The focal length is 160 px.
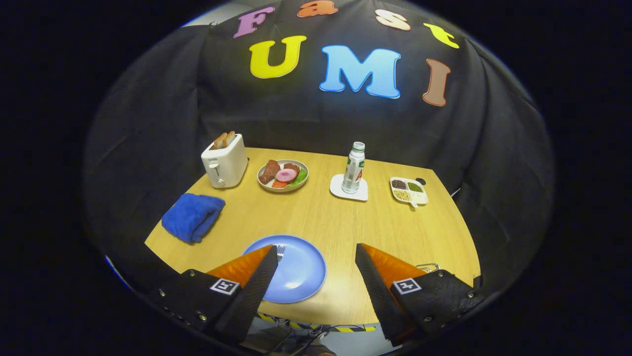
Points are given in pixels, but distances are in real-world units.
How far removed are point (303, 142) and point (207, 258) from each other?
65.7 cm

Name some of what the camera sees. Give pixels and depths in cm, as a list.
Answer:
- bottle [354,168]: 45.5 cm
- toaster [224,160]: 42.7 cm

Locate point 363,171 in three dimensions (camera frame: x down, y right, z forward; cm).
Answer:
(-4.6, 19.3, 69.6)

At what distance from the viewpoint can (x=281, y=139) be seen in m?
0.726

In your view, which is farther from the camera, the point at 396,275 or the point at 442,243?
the point at 442,243

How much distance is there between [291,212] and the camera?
453mm

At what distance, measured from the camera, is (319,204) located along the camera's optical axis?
0.492m

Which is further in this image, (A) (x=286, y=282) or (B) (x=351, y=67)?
(B) (x=351, y=67)

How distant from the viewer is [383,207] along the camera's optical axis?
493mm

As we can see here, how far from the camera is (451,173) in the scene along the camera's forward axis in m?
0.668

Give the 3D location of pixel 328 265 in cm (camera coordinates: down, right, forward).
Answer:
(22.2, 1.7, 31.1)

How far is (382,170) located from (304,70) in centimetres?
62.8

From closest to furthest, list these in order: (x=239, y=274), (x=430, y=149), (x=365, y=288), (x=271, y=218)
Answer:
(x=239, y=274) → (x=365, y=288) → (x=271, y=218) → (x=430, y=149)

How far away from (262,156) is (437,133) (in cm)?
85.5

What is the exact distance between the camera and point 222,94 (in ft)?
1.917

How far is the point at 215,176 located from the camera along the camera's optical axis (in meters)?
0.448

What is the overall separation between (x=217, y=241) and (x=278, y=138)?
0.580 m

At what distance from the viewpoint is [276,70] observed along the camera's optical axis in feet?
1.658
